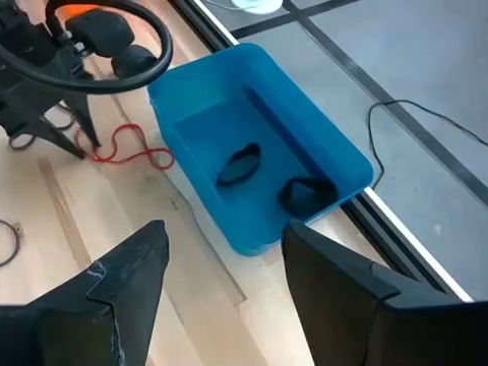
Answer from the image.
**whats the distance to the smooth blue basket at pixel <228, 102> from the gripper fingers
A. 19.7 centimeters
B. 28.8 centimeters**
B. 28.8 centimeters

